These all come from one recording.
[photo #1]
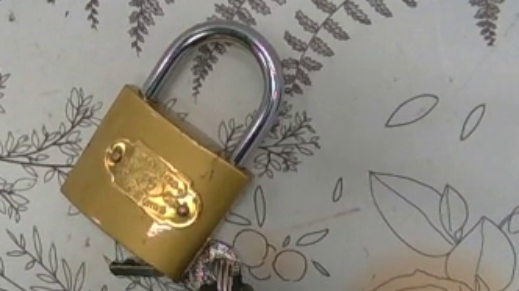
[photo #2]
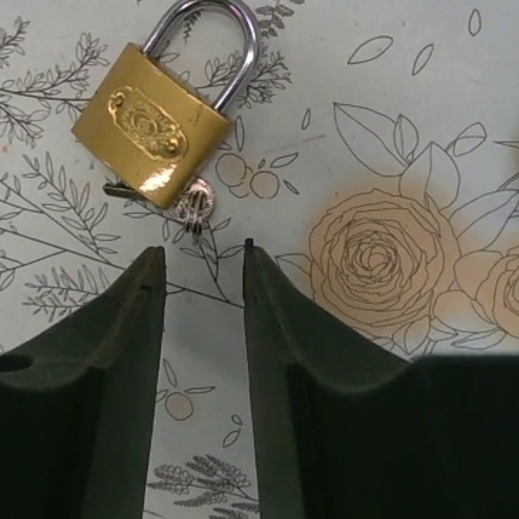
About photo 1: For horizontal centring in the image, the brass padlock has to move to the right.
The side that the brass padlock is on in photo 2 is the left.
